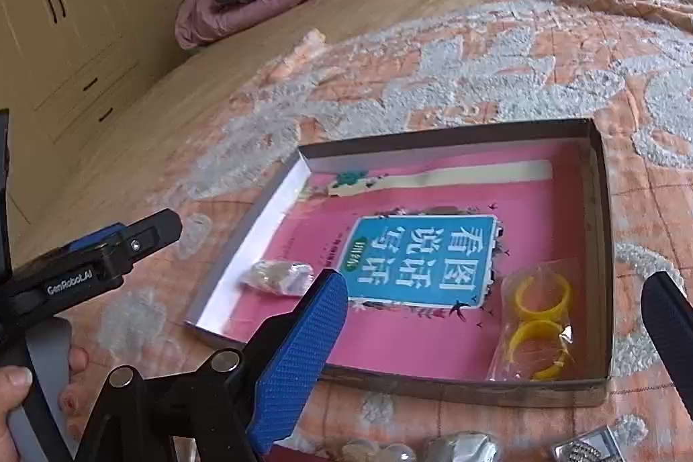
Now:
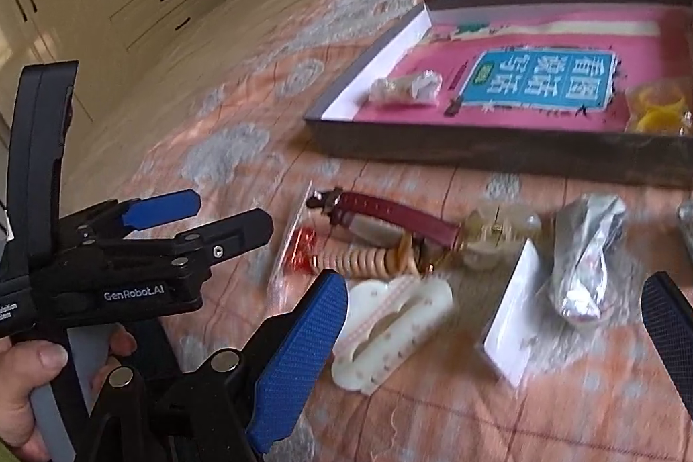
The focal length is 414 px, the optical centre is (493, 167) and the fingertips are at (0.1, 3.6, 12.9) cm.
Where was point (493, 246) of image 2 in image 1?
out of view
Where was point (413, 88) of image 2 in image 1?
[283, 286]
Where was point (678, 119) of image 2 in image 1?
[556, 335]
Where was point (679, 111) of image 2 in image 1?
[558, 323]
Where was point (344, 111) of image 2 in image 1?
[223, 303]
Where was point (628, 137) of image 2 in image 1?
[492, 386]
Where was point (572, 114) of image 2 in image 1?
[445, 314]
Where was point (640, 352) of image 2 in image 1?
out of view
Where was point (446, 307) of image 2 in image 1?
out of view
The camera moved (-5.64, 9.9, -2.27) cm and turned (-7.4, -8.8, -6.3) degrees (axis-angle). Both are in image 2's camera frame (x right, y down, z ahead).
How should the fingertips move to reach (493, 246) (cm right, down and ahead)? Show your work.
In image 1: out of view, so can't triangulate
Depth by eye: about 21.5 cm
Right of the camera = (x - centre x) * depth / focal length = (493 - 493) * 21.5 / 414 = 0.0 cm
Down from the camera = (y - centre y) * depth / focal length = (246 - 167) * 21.5 / 414 = 4.1 cm
From the fingertips = (right, down, depth) - fingertips = (0.0, 4.1, 21.5) - (0.1, 3.6, 12.9) = (-0.1, 0.5, 8.6) cm
Between the fingers? no
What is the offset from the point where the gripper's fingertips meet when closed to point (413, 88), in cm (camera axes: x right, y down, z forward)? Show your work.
In image 1: (283, 286)
Lens distortion: too large to triangulate
Depth by eye: about 32.5 cm
Right of the camera: about -6.4 cm
Down from the camera: about -6.3 cm
From the fingertips = (right, down, depth) - fingertips = (-6.4, -6.3, 32.5) - (0.1, 3.6, 12.9) = (-6.5, -9.9, 19.6) cm
Between the fingers? no
